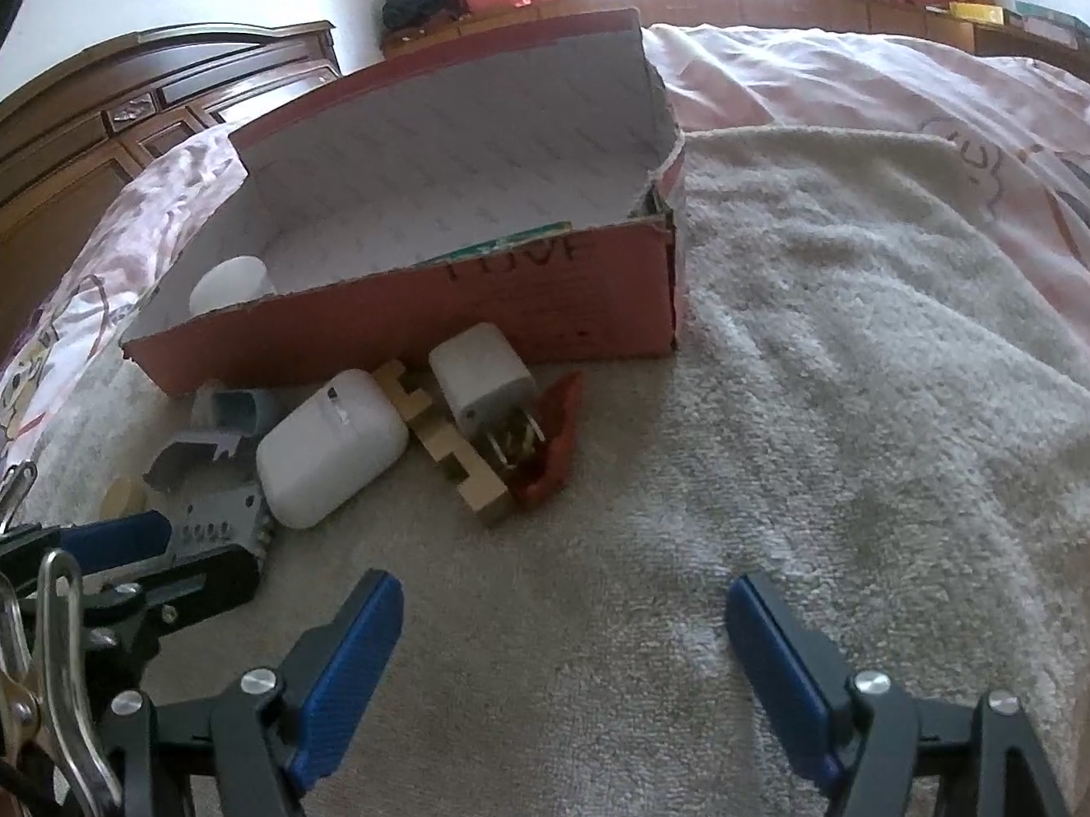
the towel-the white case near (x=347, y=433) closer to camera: towel
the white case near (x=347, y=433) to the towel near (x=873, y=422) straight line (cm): 16
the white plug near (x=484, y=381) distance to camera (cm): 14
